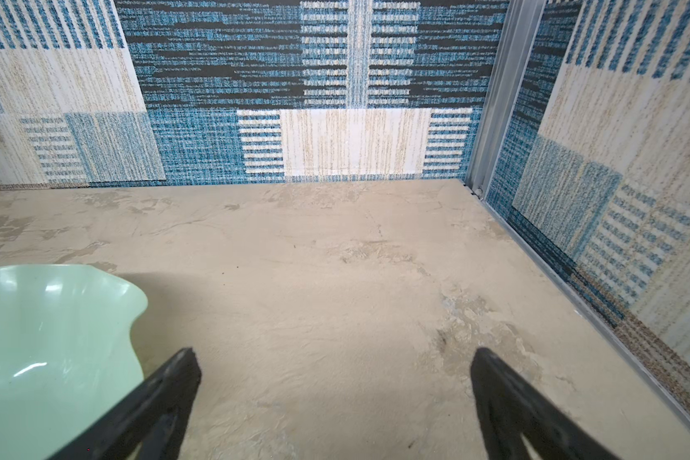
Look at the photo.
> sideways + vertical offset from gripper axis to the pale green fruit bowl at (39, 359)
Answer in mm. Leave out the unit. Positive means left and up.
218, -100
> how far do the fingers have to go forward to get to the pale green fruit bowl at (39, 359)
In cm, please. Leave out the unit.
7.9
